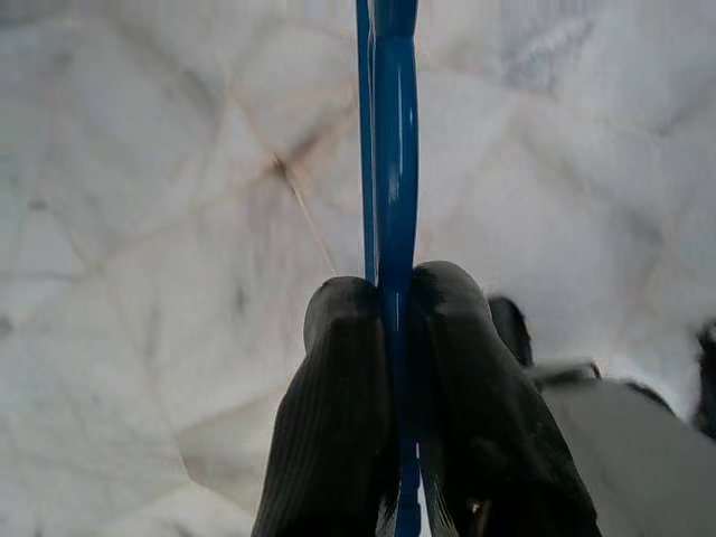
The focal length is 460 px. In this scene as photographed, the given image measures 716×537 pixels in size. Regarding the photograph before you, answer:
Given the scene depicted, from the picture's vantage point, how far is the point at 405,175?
0.080 metres

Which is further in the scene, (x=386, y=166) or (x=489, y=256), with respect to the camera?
(x=489, y=256)

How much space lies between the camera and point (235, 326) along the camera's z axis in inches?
27.78

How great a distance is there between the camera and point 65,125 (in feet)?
2.800

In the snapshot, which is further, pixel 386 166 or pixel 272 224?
pixel 272 224

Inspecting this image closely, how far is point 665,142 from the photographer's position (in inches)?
22.97

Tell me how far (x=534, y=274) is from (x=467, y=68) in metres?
0.301

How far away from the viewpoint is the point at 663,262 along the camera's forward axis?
58.6 cm

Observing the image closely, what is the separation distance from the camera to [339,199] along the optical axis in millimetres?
678

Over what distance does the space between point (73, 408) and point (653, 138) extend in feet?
3.371

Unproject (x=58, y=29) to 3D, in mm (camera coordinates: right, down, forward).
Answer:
(-590, -458, 865)

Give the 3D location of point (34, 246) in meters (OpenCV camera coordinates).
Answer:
(-0.625, -0.037, 0.846)

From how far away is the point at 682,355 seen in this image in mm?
583

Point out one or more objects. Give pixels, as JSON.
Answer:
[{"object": "blue hanger", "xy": [388, 134]}]

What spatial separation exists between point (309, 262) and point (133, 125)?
0.425 meters

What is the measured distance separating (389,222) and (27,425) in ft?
3.402

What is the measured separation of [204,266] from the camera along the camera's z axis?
0.718 m
